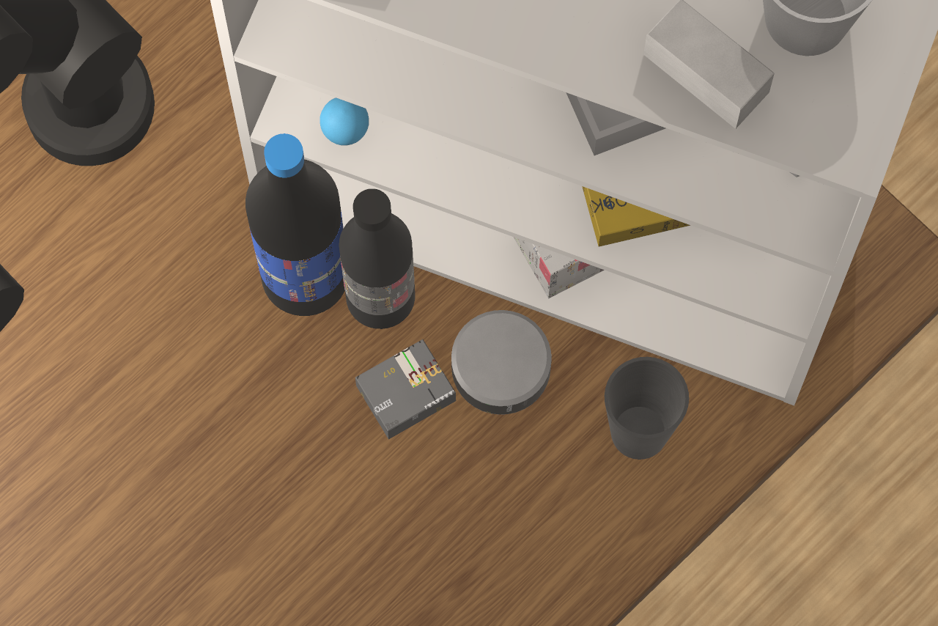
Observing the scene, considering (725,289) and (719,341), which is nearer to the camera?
(725,289)

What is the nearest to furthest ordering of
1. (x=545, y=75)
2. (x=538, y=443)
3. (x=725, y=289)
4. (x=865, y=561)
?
(x=545, y=75), (x=725, y=289), (x=538, y=443), (x=865, y=561)

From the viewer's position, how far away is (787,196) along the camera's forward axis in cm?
215.2

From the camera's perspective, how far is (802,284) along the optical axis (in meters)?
2.312

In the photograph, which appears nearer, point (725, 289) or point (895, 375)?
point (725, 289)

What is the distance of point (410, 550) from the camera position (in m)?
2.433

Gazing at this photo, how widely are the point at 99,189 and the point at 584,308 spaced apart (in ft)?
1.436

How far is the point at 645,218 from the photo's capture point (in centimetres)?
230.0

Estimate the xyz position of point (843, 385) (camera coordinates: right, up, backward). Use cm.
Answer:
(32.1, -6.2, -247.6)

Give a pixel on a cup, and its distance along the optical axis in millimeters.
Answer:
[645, 405], 2462 millimeters

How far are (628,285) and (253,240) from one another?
34.1cm

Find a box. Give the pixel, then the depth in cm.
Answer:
(708,63), 196.0 cm

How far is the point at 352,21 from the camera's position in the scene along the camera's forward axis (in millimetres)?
2194

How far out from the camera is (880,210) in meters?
2.524

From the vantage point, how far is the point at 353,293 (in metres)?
2.421

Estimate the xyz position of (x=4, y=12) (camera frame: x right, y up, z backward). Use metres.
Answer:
(-0.356, 0.230, -2.217)

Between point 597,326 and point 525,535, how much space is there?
19.2 cm

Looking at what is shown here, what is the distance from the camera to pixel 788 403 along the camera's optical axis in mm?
2471

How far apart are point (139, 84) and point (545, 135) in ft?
1.637
